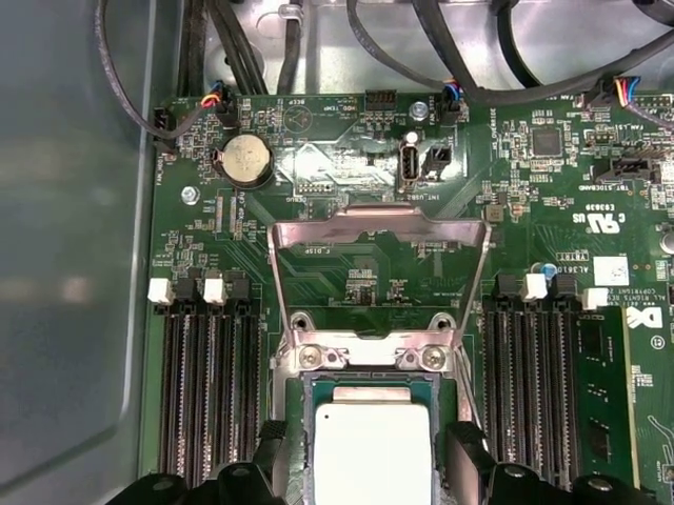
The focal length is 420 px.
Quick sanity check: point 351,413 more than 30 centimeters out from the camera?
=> No.
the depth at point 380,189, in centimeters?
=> Around 17.0 centimeters.
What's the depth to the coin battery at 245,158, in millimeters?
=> Around 167 millimeters.
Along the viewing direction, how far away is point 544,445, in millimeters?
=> Around 153 millimeters.
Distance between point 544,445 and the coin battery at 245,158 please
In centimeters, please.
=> Around 15.8 centimeters.
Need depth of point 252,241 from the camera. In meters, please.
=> Around 0.169 meters.
